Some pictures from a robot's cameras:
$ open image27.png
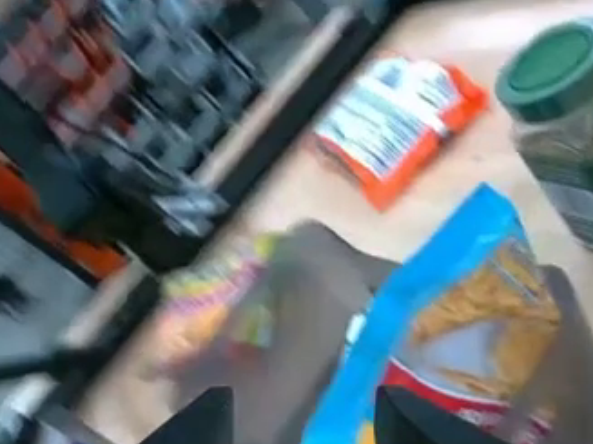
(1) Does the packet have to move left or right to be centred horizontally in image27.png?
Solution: Left
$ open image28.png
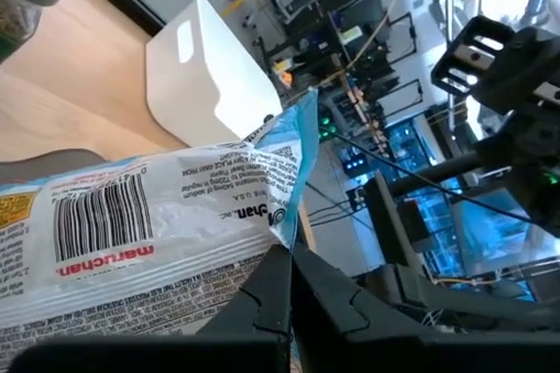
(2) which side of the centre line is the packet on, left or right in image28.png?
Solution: Left
